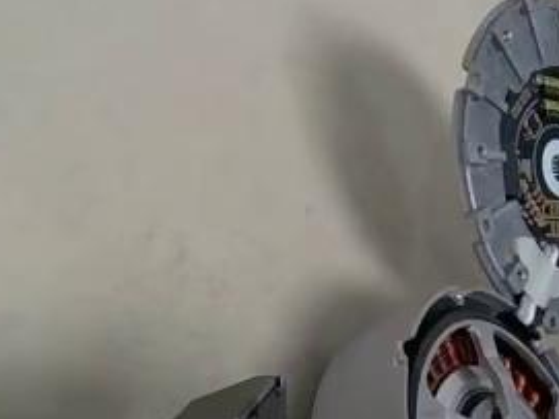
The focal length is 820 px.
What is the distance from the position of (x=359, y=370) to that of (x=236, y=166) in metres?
0.058

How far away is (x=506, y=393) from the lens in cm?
17.1

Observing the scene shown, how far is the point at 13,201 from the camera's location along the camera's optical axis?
0.454 ft

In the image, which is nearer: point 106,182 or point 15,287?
point 15,287

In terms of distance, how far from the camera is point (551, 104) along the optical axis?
0.213 metres

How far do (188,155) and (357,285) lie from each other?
0.054 meters

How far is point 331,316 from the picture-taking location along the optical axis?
0.616 feet

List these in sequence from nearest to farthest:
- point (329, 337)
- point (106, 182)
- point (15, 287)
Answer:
point (15, 287), point (106, 182), point (329, 337)

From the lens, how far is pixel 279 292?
177 millimetres

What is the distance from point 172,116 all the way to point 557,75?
105 mm

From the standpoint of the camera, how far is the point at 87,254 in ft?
0.471

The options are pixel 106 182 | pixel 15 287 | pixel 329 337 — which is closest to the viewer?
pixel 15 287

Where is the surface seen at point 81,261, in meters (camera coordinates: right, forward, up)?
(-0.033, 0.142, -0.009)

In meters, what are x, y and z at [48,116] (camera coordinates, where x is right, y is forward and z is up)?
(-0.040, 0.153, 0.016)

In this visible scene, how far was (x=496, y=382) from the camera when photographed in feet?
0.564

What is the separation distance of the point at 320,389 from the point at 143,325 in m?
0.039

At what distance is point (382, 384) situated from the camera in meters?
0.146

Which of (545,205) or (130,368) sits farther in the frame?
(545,205)

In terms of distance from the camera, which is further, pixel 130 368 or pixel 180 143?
pixel 180 143

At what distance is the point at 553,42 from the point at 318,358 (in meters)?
0.106

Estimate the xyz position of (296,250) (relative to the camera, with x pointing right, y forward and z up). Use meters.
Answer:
(0.004, 0.189, -0.010)

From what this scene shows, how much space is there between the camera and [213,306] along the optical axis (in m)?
0.160

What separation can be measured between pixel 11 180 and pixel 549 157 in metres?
0.135
